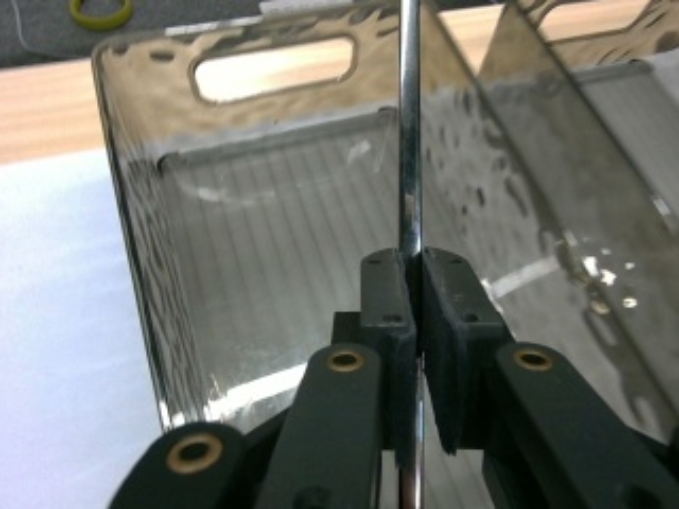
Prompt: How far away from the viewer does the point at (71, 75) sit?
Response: Roughly 29.8 cm.

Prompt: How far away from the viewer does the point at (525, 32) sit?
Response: Roughly 22.8 cm.

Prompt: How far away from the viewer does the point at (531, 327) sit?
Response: Roughly 20.9 cm.

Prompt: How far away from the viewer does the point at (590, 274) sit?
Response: Roughly 16.3 cm.

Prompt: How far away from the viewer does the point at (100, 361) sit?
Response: Roughly 21.5 cm.

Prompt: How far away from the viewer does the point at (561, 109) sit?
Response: Roughly 21.7 cm.

